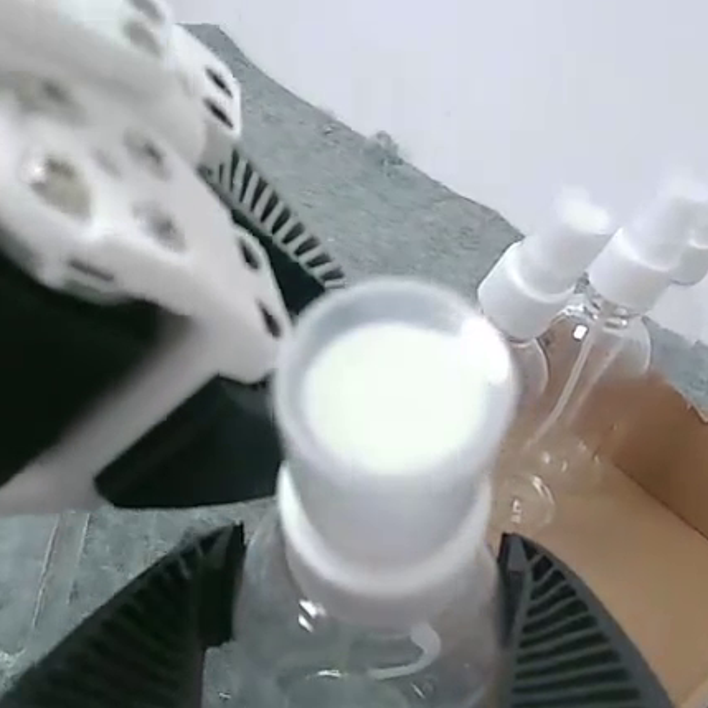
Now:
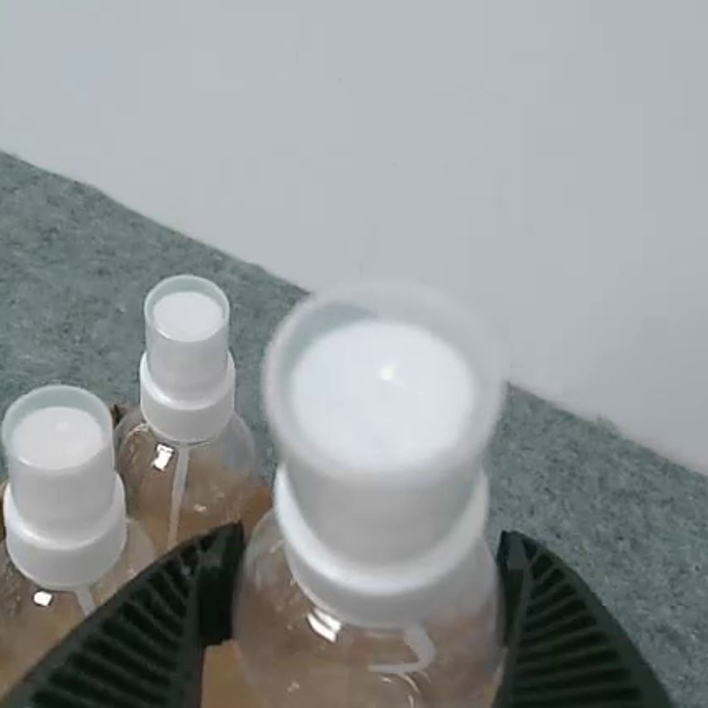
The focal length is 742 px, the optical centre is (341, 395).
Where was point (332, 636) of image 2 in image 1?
moved
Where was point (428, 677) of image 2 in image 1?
moved
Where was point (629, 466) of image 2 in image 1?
out of view
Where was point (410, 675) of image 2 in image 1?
moved
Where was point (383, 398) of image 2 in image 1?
moved
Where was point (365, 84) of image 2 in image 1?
out of view
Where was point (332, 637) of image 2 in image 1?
moved
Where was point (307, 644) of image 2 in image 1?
moved
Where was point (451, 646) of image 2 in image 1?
moved
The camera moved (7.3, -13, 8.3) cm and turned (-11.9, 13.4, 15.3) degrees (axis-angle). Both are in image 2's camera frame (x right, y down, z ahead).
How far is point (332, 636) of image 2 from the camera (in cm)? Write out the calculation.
In image 1: it moved, so can't triangulate
Depth by eye ≈ 10.3 cm
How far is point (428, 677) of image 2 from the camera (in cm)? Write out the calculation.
In image 1: it moved, so can't triangulate
Depth by eye ≈ 10.7 cm
